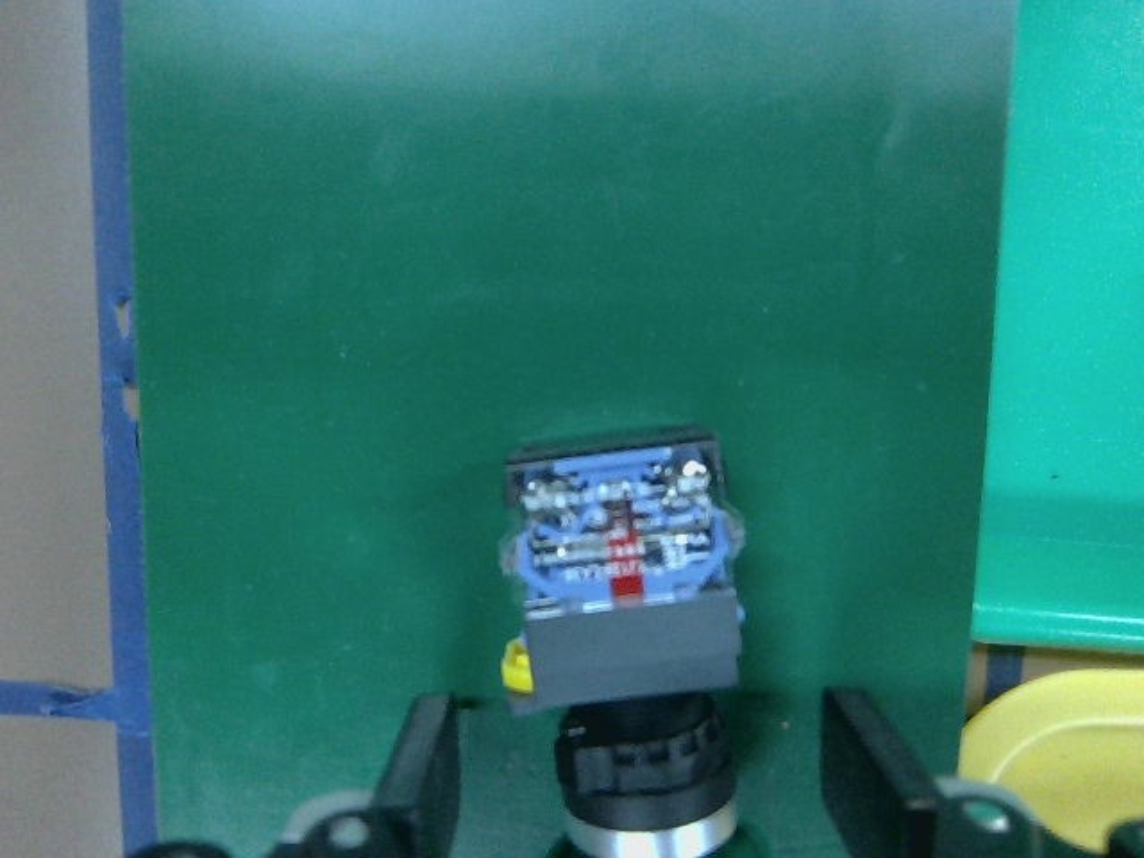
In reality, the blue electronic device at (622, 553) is 34 millimeters wide.
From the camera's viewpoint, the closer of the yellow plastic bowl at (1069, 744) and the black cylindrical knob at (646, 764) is the black cylindrical knob.
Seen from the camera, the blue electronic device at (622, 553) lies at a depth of 130 millimeters.
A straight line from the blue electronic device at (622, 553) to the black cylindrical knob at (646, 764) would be 34 millimeters long.
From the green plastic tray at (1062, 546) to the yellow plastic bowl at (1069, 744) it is 57 millimeters.
